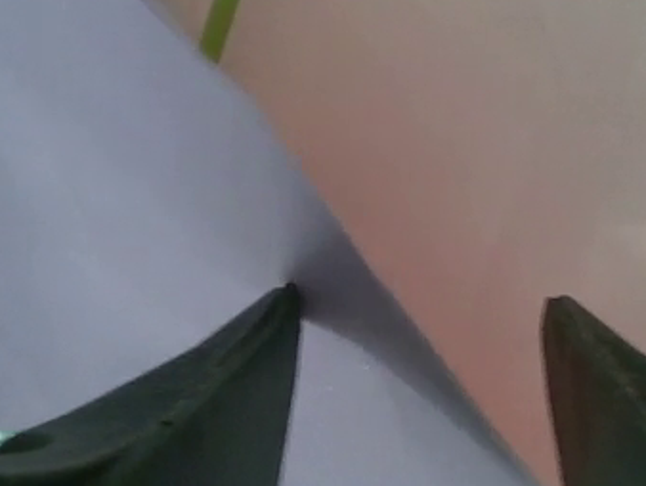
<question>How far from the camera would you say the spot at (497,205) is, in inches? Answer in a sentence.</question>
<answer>The spot at (497,205) lies at roughly 6.7 inches from the camera.</answer>
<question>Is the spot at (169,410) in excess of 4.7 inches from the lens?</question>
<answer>No</answer>
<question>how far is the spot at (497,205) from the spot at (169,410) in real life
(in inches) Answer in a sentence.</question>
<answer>Between the spot at (169,410) and the spot at (497,205), the distance is 4.0 inches.</answer>
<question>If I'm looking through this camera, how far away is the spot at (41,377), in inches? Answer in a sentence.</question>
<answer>Along the camera's viewing axis, the spot at (41,377) is 9.6 inches out.</answer>
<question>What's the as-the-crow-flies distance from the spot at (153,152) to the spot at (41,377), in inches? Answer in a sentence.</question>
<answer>The direct distance between the spot at (153,152) and the spot at (41,377) works out to 3.6 inches.</answer>
